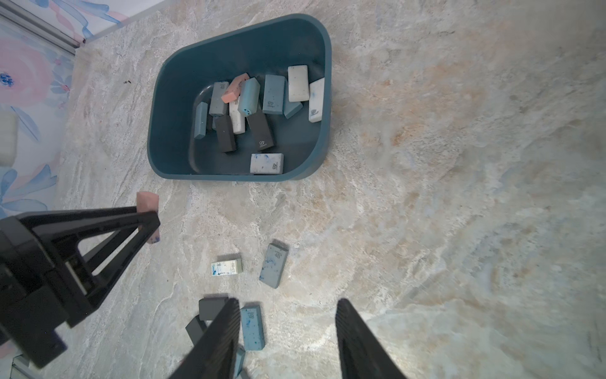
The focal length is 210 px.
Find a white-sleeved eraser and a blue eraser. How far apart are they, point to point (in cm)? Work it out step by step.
White-sleeved eraser: pixel (297, 71), depth ≈ 26.3 cm
Blue eraser: pixel (253, 336), depth ≈ 25.7 cm
Gap in the image plane ≈ 30.5 cm
Depth gap = 26.3 - 25.7 = 0.6 cm
Straight-line distance = √(gap in the image plane² + depth gap²) = √(30.5² + 0.6²) = 30.5 cm
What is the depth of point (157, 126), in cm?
29.3
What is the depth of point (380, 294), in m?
0.219
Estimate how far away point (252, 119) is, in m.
0.274
